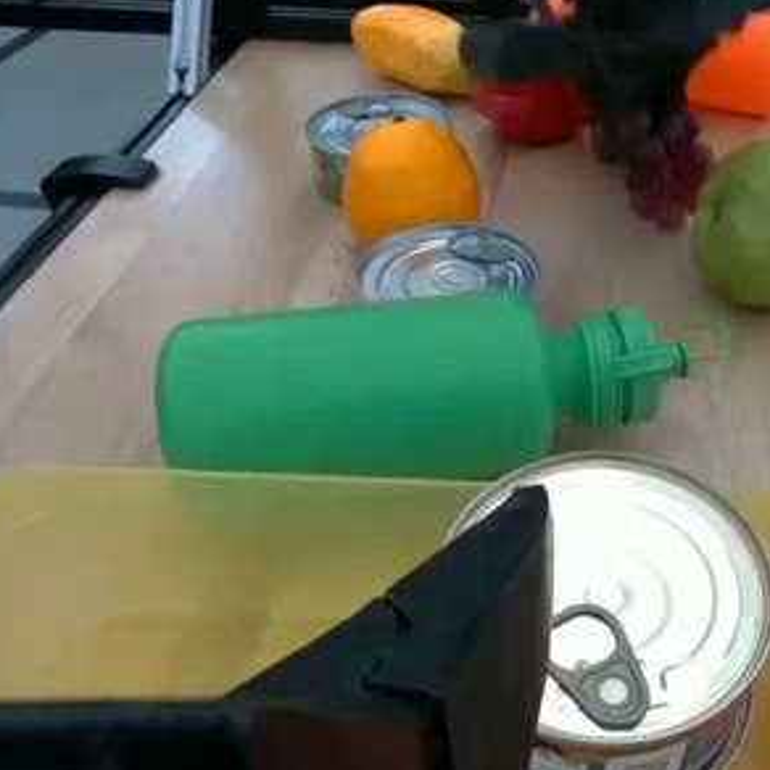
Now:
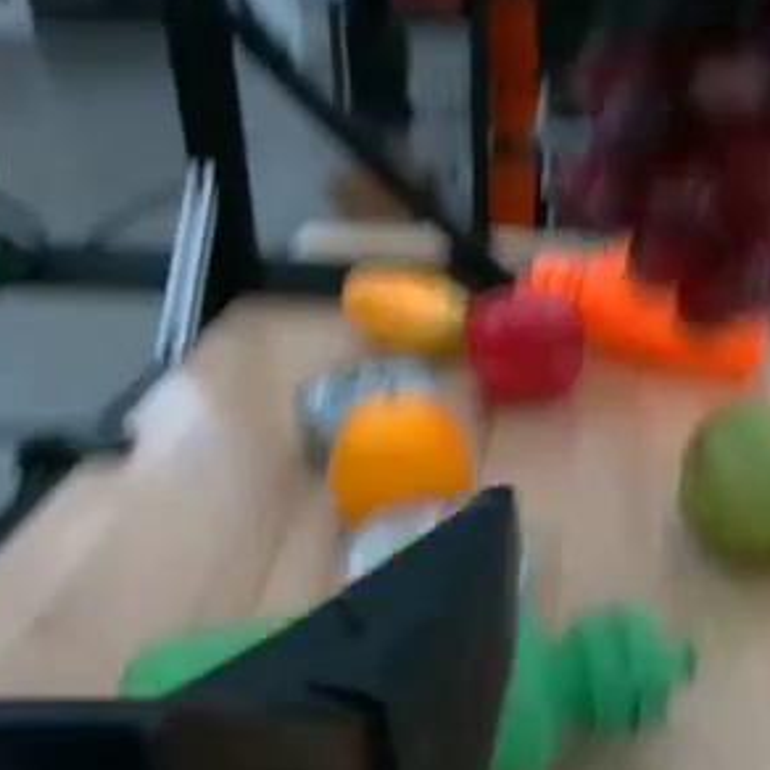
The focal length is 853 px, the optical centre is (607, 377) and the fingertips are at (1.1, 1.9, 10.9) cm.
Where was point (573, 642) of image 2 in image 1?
[574, 331]
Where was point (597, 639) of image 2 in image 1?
[594, 331]
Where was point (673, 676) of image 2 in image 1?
[666, 368]
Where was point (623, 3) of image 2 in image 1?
out of view
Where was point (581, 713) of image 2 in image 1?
[578, 402]
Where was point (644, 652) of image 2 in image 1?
[639, 339]
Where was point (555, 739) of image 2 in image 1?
[553, 423]
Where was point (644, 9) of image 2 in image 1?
out of view
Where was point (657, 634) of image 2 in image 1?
[653, 330]
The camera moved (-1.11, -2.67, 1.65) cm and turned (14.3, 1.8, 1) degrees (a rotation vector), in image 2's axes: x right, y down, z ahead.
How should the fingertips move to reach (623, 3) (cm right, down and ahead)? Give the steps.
In image 1: out of view, so can't triangulate
Depth by eye: about 17.8 cm
Right of the camera = (x - centre x) * depth / focal length = (623 - 607) * 17.8 / 853 = 0.3 cm
Down from the camera = (y - centre y) * depth / focal length = (3 - 377) * 17.8 / 853 = -7.8 cm
From the fingertips = (right, down, depth) - fingertips = (0.3, -7.8, 17.8) - (1.1, 1.9, 10.9) = (-0.8, -9.7, 6.9) cm
Between the fingers? no
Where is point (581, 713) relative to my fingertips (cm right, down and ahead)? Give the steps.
In image 1: (578, 402)
Lens distortion: small
With the camera's turn undone = (578, 402) rotated by (-14.3, -1.8, -1) degrees = (552, 622)
Shift in y = 622 - 713 = -91 px
Pixels from centre = 622 - 377 = 245 px
Depth = (focal length * move down - pixels from centre * move ahead) / shift = (853 * (-2.67) - 245 * 1.65) / (-91) = (-2277.51 - 404.25) / (-91) = -2681.76 / (-91) = 29.5 cm
Right of the camera = (x - centre x) * depth / focal length = (581 - 607) * 29.5 / 853 = -0.9 cm
Down from the camera = (y - centre y) * depth / focal length = (713 - 377) * 29.5 / 853 = 11.6 cm
From the fingertips = (right, down, depth) - fingertips = (-0.9, 11.6, 29.5) - (1.1, 1.9, 10.9) = (-2.0, 9.7, 18.6) cm
Between the fingers? no
